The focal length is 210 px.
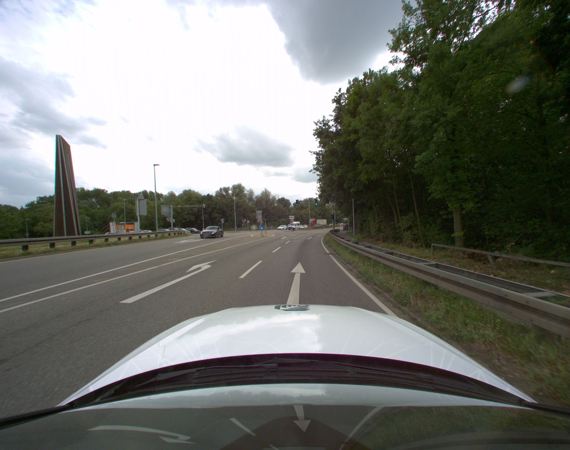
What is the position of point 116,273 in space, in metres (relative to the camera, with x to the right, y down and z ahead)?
(-5.31, 1.51, 6.56)

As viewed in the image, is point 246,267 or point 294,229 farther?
point 294,229

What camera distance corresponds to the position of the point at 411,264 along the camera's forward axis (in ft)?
15.5

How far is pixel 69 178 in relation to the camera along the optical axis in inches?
1021

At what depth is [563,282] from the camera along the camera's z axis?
4.19 meters

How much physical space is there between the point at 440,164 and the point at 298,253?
741 centimetres

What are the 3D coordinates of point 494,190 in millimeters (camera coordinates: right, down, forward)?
(12783, -2038, 13276)

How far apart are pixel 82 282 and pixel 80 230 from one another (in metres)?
31.1

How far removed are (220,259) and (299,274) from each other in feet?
14.0

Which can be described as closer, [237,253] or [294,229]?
[237,253]

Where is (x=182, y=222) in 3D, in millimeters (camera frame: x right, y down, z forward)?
(-34703, -575, 69538)

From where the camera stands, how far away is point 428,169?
26.2 feet

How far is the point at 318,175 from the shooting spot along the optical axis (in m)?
17.2

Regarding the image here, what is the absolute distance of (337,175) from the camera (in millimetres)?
13922

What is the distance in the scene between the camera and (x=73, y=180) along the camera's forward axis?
2748cm

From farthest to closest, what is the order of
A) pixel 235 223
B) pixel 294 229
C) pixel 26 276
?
1. pixel 235 223
2. pixel 294 229
3. pixel 26 276

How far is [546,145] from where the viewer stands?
23.5 feet

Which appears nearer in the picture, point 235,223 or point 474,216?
point 474,216

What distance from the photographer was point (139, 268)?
733cm

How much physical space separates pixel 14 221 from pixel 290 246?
116993 millimetres

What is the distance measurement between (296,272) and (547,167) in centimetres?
946

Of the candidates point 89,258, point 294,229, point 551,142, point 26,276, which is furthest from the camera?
point 294,229

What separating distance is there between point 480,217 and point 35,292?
643 inches
